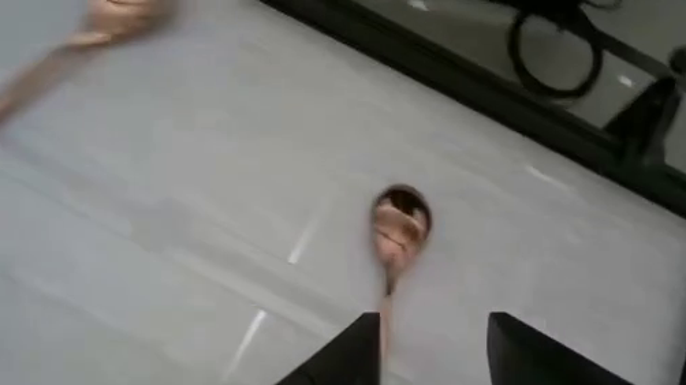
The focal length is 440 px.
1. How far do the arm's fingertips sit from the spoon handle at x=33, y=79?
28.2 cm
2. Figure out the distance from the fingertips to the copper spoon at x=119, y=19.
26.9 cm
